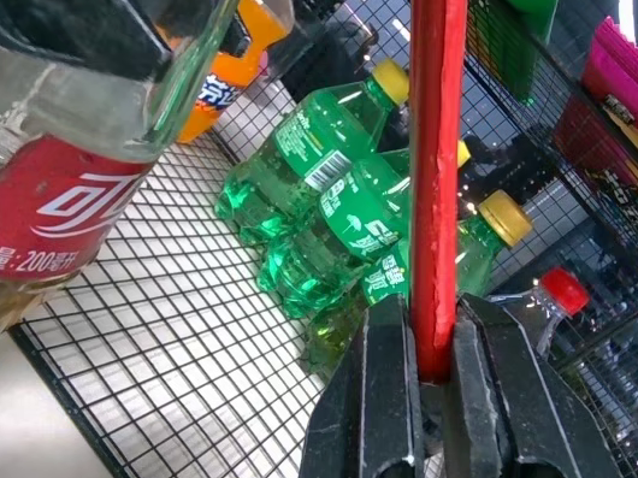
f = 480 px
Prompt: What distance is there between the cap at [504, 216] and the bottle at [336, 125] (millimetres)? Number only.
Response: 123

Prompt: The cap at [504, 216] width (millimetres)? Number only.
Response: 20

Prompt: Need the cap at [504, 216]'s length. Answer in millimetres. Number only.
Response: 29

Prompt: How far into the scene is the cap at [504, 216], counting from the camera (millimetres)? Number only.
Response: 268

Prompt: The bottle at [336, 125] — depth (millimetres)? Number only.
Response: 308

